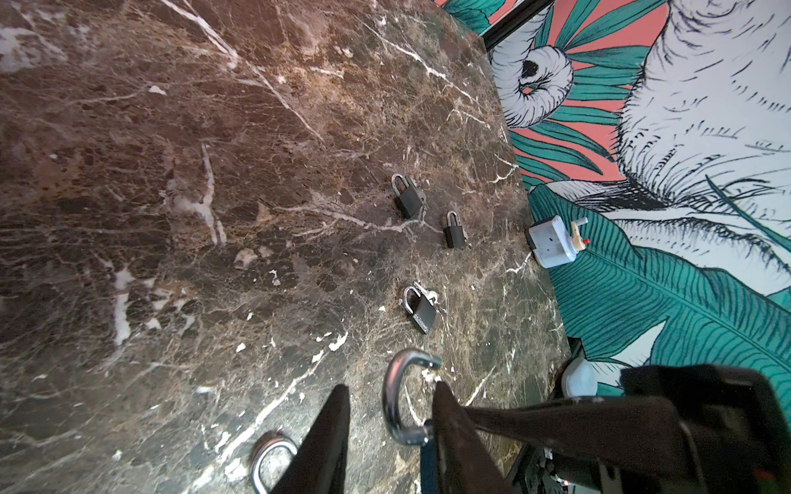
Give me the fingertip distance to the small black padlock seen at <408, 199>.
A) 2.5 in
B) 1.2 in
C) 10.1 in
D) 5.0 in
C)
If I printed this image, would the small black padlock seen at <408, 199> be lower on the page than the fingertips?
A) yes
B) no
B)
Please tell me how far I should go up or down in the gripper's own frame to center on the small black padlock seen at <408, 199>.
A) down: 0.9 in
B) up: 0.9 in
A)
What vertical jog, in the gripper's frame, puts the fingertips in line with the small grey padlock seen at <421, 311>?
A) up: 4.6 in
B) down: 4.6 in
B)
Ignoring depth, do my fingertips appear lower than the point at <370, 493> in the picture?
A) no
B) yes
A)
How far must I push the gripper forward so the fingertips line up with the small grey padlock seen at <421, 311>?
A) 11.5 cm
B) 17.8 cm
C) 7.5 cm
B)
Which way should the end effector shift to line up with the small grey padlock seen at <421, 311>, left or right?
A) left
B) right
B)
